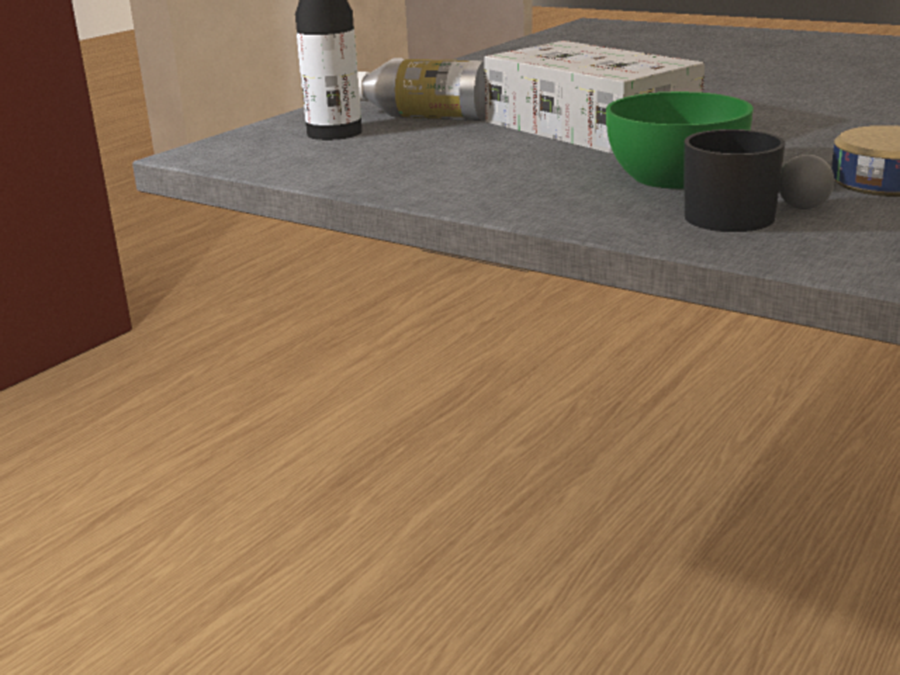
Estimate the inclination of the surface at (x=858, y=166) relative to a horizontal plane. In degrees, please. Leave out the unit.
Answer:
90
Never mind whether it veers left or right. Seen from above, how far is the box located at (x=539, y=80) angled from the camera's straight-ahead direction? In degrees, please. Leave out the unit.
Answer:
38
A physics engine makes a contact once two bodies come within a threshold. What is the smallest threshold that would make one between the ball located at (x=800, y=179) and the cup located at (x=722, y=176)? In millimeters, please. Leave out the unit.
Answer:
7
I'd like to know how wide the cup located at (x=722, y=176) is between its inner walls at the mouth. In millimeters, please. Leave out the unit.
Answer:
63
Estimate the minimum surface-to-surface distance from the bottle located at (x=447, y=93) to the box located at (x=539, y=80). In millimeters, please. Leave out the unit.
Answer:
5
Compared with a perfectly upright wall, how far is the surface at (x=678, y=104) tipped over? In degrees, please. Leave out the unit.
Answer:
3
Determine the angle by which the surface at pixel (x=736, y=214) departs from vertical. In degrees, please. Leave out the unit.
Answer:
3
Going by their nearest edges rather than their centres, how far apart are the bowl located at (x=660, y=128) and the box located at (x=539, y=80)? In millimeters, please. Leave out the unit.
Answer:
17
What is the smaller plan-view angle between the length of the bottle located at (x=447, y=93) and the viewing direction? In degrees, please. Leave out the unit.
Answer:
68
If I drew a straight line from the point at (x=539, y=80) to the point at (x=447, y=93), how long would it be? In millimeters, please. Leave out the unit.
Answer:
103
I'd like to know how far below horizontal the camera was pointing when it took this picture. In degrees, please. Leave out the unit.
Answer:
25
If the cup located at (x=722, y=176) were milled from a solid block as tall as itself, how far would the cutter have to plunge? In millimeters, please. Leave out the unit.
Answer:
50
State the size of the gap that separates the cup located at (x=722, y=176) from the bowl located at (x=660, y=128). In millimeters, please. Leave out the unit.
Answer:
17
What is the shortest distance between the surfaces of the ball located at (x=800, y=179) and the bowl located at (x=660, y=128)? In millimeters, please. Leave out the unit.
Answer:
46
